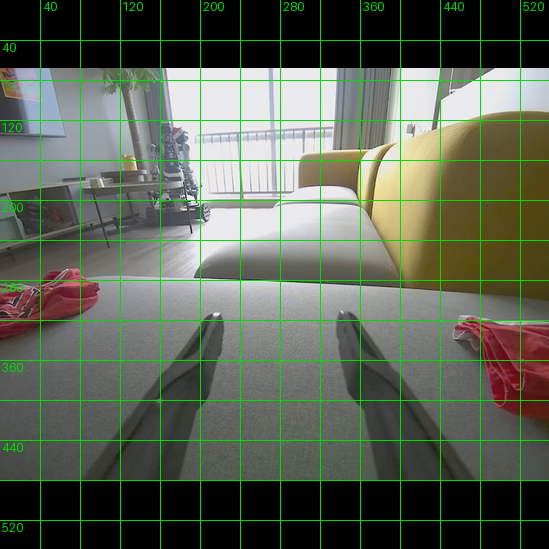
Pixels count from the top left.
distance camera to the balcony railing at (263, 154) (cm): 365
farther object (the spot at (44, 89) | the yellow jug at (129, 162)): yellow jug at (129, 162)
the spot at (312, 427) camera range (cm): 24
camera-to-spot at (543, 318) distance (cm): 40
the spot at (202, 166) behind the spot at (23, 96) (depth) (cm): 176
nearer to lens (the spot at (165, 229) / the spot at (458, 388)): spot at (458, 388)
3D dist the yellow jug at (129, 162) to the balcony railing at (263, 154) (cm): 161
